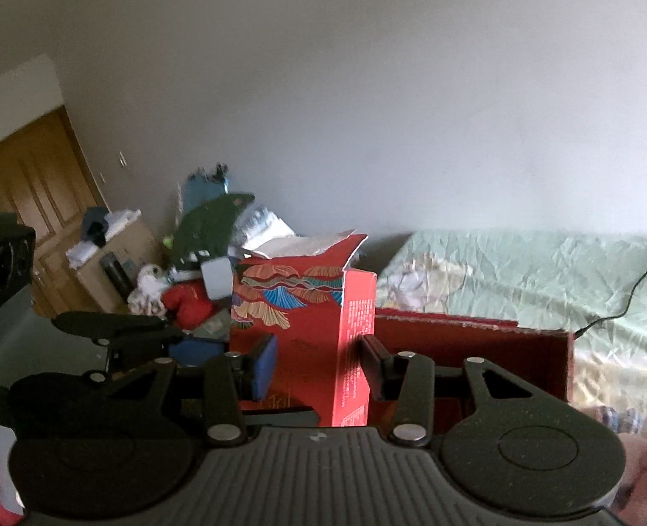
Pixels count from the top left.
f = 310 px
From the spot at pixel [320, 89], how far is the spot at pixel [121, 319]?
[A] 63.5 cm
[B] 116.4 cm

A

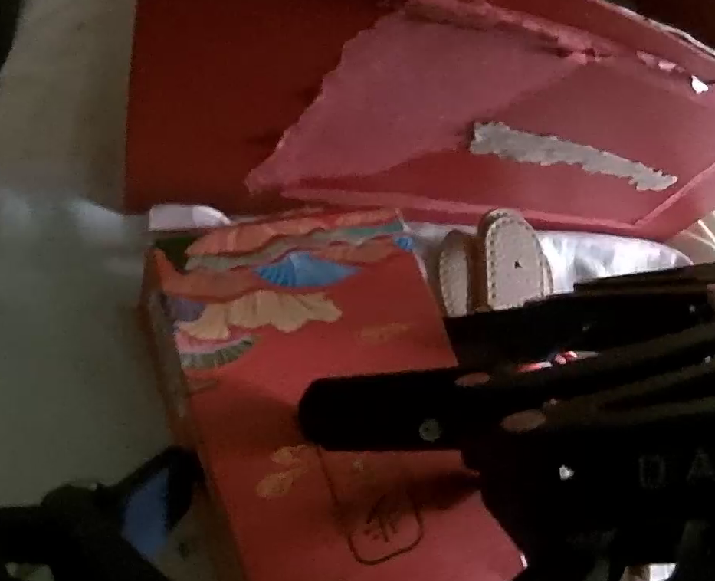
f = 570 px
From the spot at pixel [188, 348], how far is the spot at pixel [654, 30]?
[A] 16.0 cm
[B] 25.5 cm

A

